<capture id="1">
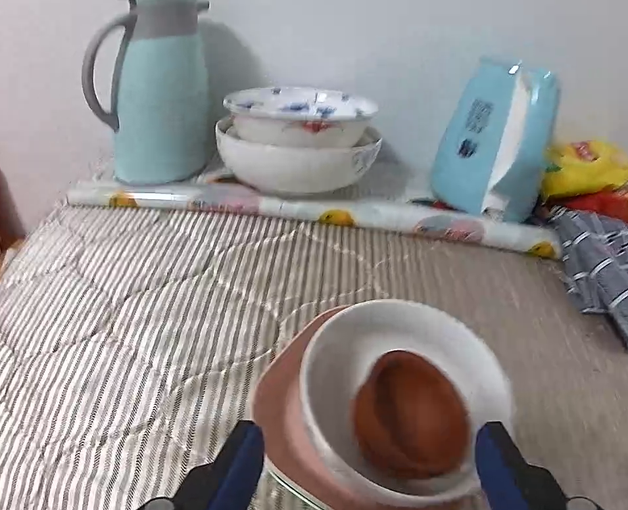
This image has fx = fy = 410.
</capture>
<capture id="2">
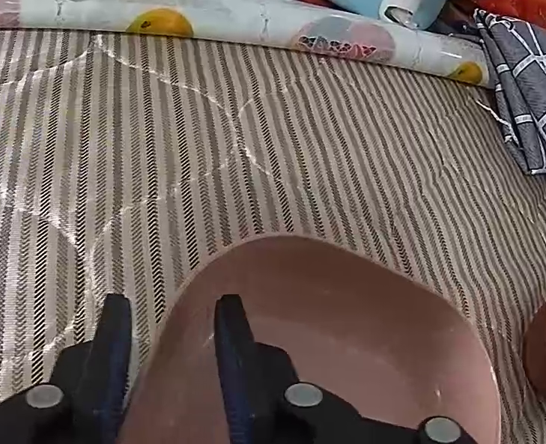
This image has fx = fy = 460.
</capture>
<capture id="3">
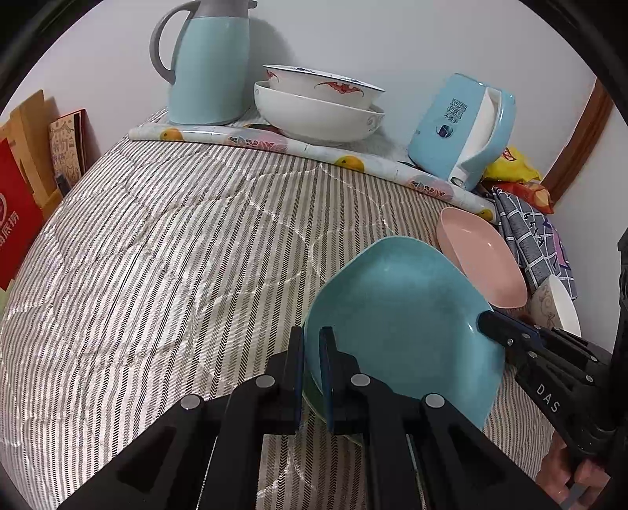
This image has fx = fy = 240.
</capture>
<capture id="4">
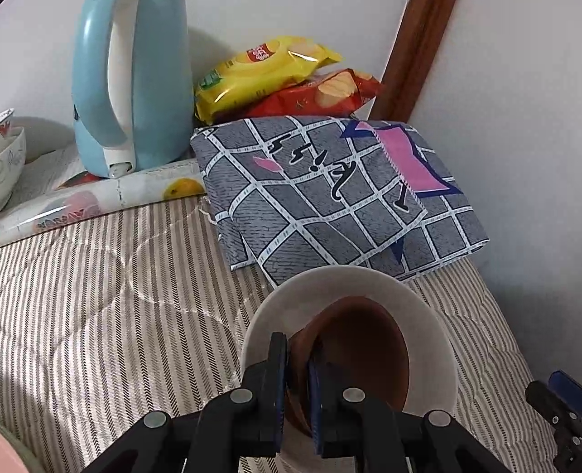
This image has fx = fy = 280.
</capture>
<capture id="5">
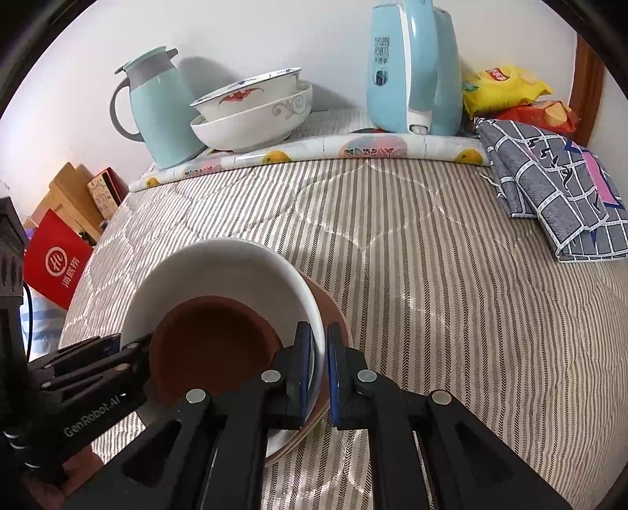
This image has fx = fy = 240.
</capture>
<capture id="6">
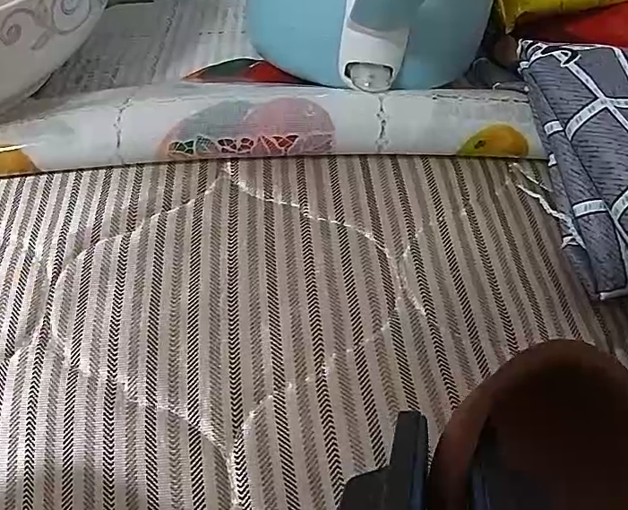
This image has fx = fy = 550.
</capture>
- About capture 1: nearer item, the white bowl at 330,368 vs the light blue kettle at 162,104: white bowl
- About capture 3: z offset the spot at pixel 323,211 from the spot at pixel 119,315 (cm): 10.2
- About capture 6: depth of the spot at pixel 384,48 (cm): 25.8
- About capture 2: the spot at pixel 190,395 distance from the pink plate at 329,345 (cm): 5.6
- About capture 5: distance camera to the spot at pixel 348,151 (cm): 26.6
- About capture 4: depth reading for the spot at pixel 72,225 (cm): 21.2
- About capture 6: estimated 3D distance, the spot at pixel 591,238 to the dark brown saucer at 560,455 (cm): 14.0
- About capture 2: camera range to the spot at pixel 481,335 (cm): 22.7
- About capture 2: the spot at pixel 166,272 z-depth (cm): 18.4
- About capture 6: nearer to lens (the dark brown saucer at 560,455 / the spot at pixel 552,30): dark brown saucer at 560,455
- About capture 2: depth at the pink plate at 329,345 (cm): 16.8
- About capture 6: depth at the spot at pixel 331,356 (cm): 20.5
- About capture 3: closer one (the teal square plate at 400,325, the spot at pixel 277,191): teal square plate at 400,325
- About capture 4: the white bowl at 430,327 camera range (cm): 14.8
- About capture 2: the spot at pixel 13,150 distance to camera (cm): 18.5
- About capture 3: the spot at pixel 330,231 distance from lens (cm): 22.6
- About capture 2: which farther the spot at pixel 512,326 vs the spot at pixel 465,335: spot at pixel 512,326
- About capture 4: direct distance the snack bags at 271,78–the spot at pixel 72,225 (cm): 26.5
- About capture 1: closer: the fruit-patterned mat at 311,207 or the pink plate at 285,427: pink plate
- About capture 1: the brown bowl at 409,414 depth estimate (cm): 20.5
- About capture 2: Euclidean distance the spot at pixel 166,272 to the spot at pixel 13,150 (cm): 9.2
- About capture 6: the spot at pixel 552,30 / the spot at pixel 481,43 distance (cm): 6.6
